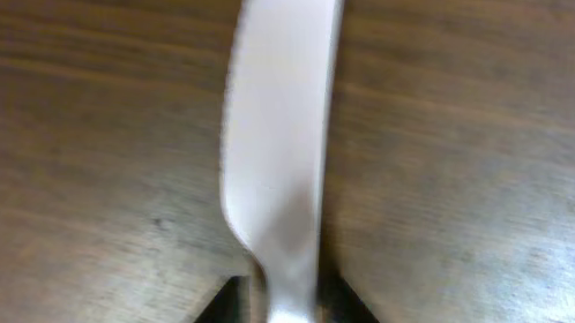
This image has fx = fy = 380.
<question>From the camera, how far is the knife at (279, 127)?
A) 79 mm B) 152 mm</question>
<answer>A)</answer>
<question>Estimate the distance from the camera to pixel (327, 320).
A) 144 mm B) 92 mm</question>
<answer>B)</answer>
<question>Please identify which of pixel (253, 279) and pixel (46, 295) is nearest the camera.
A) pixel (46, 295) B) pixel (253, 279)</question>
<answer>B)</answer>
